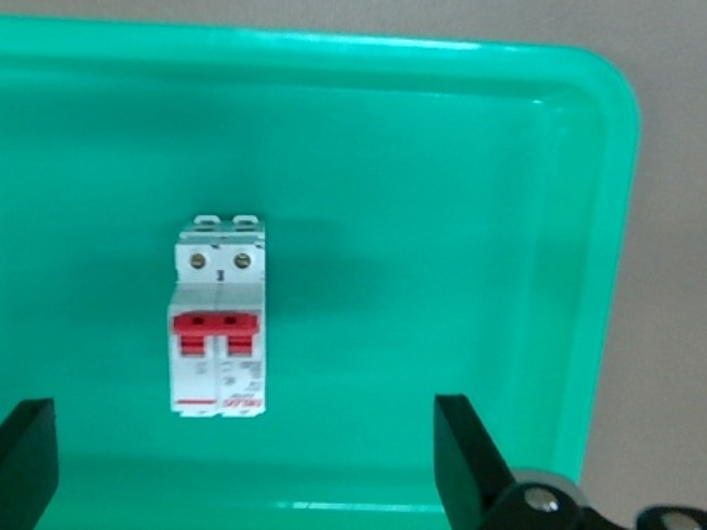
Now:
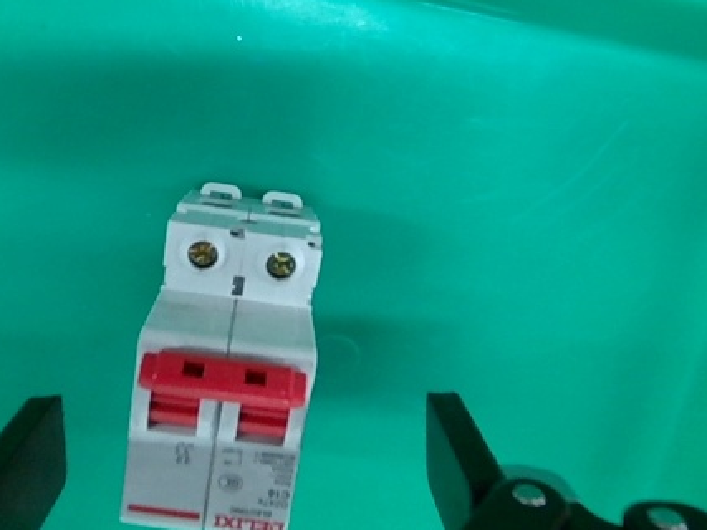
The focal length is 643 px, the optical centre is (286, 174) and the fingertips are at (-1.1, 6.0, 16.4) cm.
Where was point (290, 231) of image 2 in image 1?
[246, 240]
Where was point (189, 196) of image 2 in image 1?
[187, 226]
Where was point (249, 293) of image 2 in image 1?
[227, 279]
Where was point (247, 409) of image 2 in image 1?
[230, 339]
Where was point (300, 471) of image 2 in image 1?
[268, 370]
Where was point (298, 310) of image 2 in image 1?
[255, 284]
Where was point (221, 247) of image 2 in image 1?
[207, 255]
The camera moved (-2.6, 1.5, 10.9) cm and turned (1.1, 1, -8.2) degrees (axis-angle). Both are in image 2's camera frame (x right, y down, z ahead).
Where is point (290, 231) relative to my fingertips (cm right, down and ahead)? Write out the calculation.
Same point in image 1: (246, 240)
Lens distortion: small
Without the rotation = (246, 240) rotated by (-1.1, -1, 8.2) degrees = (225, 245)
Parallax in x = 225 - 290 = -65 px
Pixels from centre = 225 - 286 = -61 px
Depth = (focal length * move right - pixels from centre * move ahead) / parallax = (643 * (-2.6) - (-61) * 10.9) / (-65) = (-1671.8 - (-664.9)) / (-65) = -1006.9 / (-65) = 15.5 cm
Right of the camera = (x - centre x) * depth / focal length = (290 - 286) * 15.5 / 643 = 0.1 cm
Down from the camera = (y - centre y) * depth / focal length = (231 - 174) * 15.5 / 643 = 1.4 cm
Offset = (right, down, depth) - fingertips = (0.1, 1.4, 15.5) - (-1.1, 6.0, 16.4) = (1.2, -4.6, -0.9) cm
Is that point where the fingertips would close? no
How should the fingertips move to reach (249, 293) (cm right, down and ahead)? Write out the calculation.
Same point in image 1: (227, 279)
Lens distortion: small
Without the rotation = (227, 279) rotated by (-1.1, -1, 8.2) degrees = (200, 282)
Parallax in x = 200 - 249 = -49 px
Pixels from centre = 200 - 286 = -86 px
Depth = (focal length * move right - pixels from centre * move ahead) / parallax = (643 * (-2.6) - (-86) * 10.9) / (-49) = (-1671.8 - (-937.4)) / (-49) = -734.4 / (-49) = 15.0 cm
Right of the camera = (x - centre x) * depth / focal length = (249 - 286) * 15.0 / 643 = -0.9 cm
Down from the camera = (y - centre y) * depth / focal length = (293 - 174) * 15.0 / 643 = 2.8 cm
Offset = (right, down, depth) - fingertips = (-0.9, 2.8, 15.0) - (-1.1, 6.0, 16.4) = (0.2, -3.2, -1.4) cm
Is that point where the fingertips would close? no
